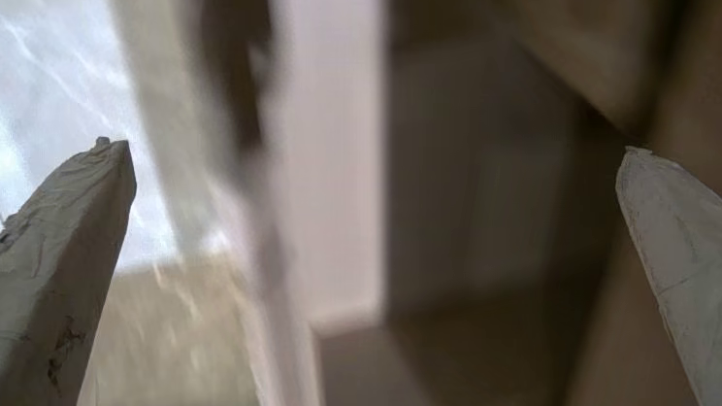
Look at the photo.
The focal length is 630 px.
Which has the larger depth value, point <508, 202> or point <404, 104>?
Point <508, 202>
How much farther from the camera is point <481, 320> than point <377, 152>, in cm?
9.2 cm
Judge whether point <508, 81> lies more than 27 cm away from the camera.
Yes
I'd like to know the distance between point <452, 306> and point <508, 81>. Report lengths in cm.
20.3 cm
